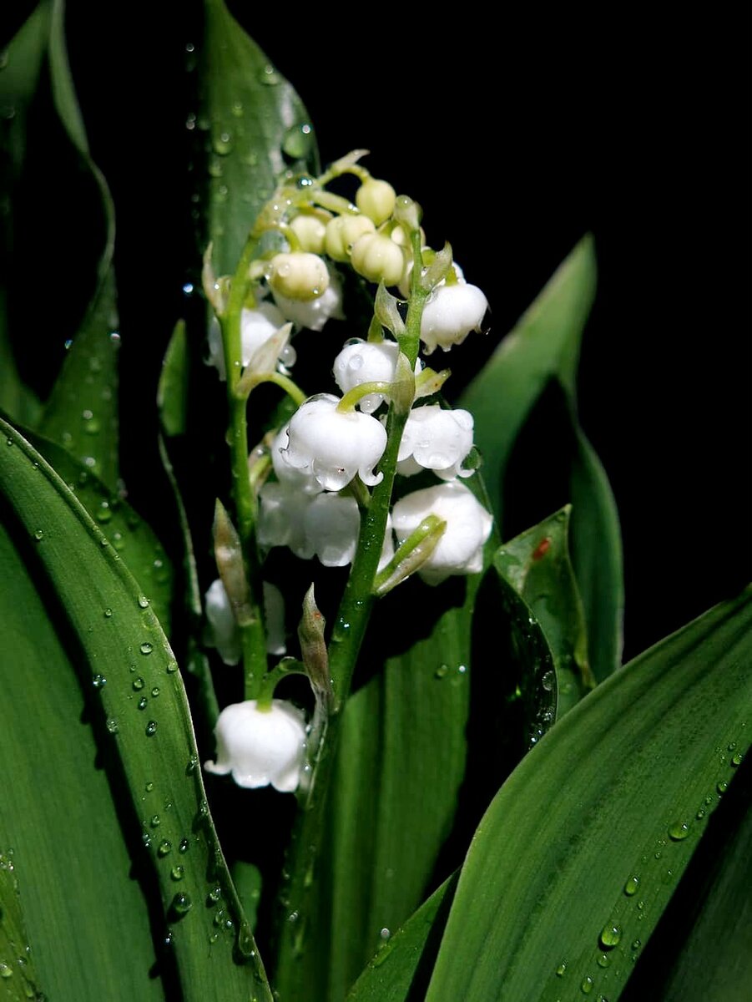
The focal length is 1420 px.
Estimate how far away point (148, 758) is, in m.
0.11
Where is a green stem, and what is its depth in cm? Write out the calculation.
Pixel: (342, 671)
Edge pixels: (282, 996), (415, 239)
Size in the image = √((415 - 282)² + (996 - 239)²) = 769 px
Actual size ≈ 6.2 cm
Depth = focal length × actual size / size in the image = 1420 × 6.2 / 769 = 11.4 cm
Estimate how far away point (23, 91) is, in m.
0.15
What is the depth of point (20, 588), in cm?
11.0
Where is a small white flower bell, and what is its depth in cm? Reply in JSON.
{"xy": [335, 442], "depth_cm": 10.6}
